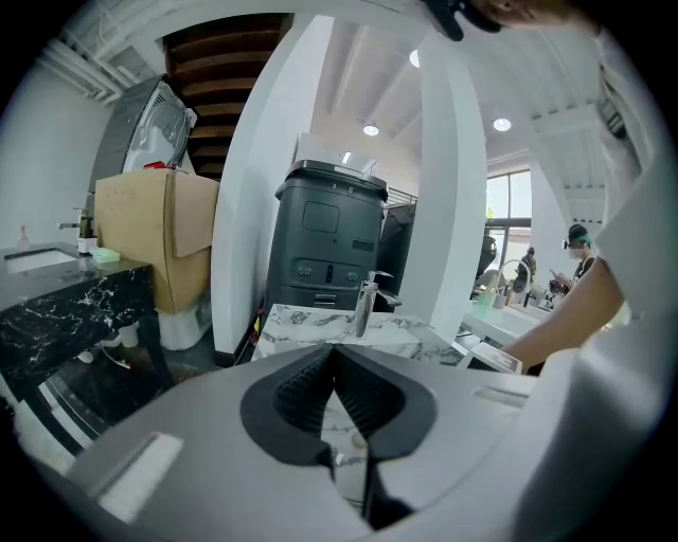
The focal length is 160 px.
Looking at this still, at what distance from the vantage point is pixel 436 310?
1.722 feet

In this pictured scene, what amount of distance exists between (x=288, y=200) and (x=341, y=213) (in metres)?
0.248

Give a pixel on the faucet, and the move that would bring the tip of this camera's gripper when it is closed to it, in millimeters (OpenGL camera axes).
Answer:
(368,306), offset (73, -38, -265)

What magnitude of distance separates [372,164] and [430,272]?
570.2 cm

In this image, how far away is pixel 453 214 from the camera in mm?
471

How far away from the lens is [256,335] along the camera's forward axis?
0.796 metres

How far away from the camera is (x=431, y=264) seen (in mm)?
566

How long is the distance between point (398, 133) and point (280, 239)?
6.161 metres

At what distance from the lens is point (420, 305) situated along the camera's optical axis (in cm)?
59.8

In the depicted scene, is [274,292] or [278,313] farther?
[274,292]

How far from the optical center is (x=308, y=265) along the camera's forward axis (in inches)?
28.09

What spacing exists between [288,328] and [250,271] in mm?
598

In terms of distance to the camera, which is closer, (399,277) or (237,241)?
(237,241)

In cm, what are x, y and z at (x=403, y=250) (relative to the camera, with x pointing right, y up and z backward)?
(45.3, 12.0, -100.3)

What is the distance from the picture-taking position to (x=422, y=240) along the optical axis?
2.087 feet

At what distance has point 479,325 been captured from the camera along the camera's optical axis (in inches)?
21.15

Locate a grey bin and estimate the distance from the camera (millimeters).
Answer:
(331,246), 720 millimeters

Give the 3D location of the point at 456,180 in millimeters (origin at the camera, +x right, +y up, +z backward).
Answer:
(442, 321, -455)

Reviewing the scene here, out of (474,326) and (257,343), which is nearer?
(257,343)

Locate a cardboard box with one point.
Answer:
(158, 237)
